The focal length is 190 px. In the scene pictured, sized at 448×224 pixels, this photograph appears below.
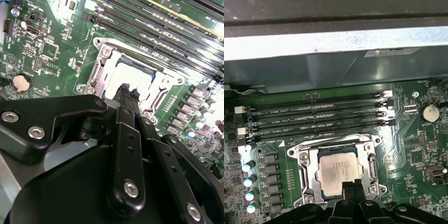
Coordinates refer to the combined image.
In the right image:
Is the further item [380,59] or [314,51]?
[380,59]

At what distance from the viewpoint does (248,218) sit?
19.8 cm

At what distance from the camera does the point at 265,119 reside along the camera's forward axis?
199mm

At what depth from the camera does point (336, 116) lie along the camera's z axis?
0.21 meters

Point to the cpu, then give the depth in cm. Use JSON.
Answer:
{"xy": [338, 172], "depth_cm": 20.1}

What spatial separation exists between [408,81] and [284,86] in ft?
0.44

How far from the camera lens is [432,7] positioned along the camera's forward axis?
0.210 ft

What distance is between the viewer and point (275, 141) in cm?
20.2

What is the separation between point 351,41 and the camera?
62 mm

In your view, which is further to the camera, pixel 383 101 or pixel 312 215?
pixel 383 101

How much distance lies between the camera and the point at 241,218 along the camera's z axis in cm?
19.7

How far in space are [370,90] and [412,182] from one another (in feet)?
0.38

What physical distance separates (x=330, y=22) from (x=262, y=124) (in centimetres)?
16.1

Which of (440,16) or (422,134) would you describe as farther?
(422,134)

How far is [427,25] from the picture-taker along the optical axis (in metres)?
0.07

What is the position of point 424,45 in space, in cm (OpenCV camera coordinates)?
(3.1, -2.3, 6.6)

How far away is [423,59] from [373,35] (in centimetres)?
8.4

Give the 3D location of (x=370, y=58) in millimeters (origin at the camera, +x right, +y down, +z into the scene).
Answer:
(21, -32, 115)
